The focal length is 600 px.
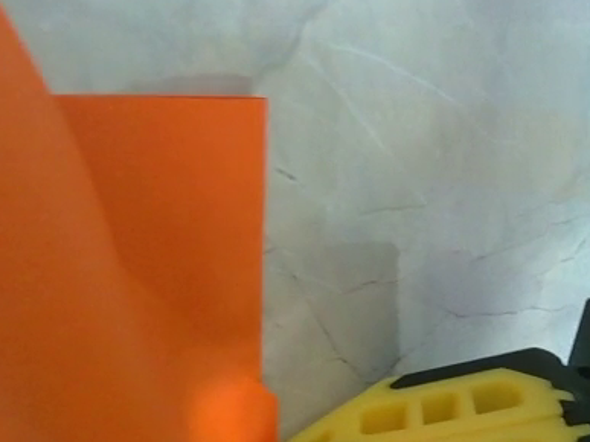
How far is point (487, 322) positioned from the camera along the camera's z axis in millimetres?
181

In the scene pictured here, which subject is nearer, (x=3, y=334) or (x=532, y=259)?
(x=3, y=334)

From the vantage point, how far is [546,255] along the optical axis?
0.204m

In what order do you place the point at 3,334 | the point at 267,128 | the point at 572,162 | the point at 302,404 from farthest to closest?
the point at 572,162
the point at 302,404
the point at 267,128
the point at 3,334

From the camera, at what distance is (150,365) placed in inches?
3.69

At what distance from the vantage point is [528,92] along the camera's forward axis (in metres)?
0.170

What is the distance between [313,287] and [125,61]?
0.057 metres

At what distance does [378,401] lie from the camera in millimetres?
129

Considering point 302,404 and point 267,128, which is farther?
point 302,404

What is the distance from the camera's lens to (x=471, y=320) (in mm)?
174

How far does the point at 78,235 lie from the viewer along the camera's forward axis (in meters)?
0.084

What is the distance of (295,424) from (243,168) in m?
0.059

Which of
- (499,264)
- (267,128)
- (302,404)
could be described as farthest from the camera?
(499,264)

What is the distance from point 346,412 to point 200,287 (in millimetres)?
49

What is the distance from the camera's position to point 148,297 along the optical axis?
9.3 cm

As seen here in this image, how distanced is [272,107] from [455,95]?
0.192ft

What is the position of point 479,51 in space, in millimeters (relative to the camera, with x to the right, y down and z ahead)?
(46, -42, 149)

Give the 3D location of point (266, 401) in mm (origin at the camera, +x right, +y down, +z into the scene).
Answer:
(-6, 35, 115)

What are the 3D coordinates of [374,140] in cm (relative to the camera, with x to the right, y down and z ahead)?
(1.7, -1.7, 12.8)

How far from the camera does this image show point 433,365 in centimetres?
16.4

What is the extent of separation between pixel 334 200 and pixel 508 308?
98mm

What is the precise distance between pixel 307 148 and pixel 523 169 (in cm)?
9.3

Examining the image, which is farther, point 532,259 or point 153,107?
point 532,259
